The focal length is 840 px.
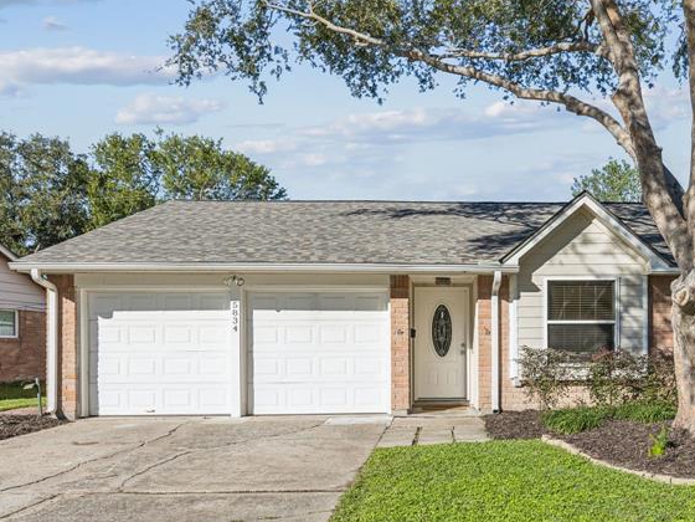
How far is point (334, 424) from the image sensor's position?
13.5m

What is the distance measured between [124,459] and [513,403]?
651cm

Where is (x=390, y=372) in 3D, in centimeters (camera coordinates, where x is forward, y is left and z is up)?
(1473, -77, -196)

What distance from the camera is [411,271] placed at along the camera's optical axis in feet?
47.0

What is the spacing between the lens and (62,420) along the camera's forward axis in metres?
14.8

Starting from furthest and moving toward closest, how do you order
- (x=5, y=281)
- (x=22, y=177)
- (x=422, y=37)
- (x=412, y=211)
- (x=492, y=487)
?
(x=22, y=177)
(x=5, y=281)
(x=412, y=211)
(x=422, y=37)
(x=492, y=487)

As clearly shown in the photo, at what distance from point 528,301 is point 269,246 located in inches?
187

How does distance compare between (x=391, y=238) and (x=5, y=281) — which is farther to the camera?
(x=5, y=281)

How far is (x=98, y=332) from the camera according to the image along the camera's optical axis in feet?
50.0

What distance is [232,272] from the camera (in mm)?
14793

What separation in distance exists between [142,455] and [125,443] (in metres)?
1.21

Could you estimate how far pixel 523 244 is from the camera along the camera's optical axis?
13.8m

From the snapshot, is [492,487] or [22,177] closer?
[492,487]

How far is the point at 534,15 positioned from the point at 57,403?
34.2ft

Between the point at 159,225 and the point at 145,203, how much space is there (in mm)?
20457

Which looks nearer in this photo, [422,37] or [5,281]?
[422,37]

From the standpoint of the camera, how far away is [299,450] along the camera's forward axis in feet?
36.2

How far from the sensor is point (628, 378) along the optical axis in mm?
13298

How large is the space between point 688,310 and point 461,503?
3.64m

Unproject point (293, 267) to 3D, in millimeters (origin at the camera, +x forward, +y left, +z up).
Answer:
(14412, 887, -117)

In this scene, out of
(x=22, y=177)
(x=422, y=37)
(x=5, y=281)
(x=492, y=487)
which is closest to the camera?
(x=492, y=487)

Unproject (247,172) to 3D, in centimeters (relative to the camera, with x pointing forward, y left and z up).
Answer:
(3880, 444, 402)

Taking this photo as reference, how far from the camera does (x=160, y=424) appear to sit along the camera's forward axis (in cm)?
1408
